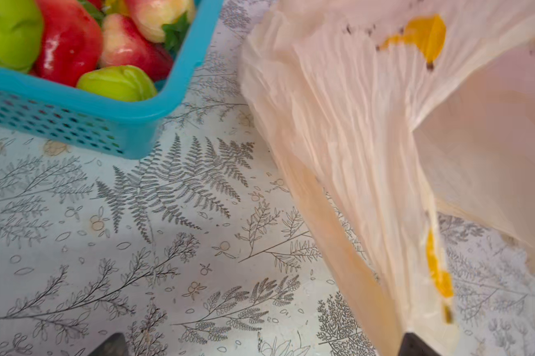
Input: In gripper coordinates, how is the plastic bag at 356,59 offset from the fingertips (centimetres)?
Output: right: 6.2 cm / up: 7.9 cm / forward: 13.1 cm
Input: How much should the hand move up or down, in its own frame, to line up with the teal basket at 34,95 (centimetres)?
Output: up: 6.4 cm
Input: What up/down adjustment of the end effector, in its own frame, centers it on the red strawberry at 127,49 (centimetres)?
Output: up: 8.3 cm
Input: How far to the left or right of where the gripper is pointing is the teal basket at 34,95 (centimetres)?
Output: left: 12.4 cm
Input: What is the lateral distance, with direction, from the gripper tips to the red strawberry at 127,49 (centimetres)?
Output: left: 12.3 cm
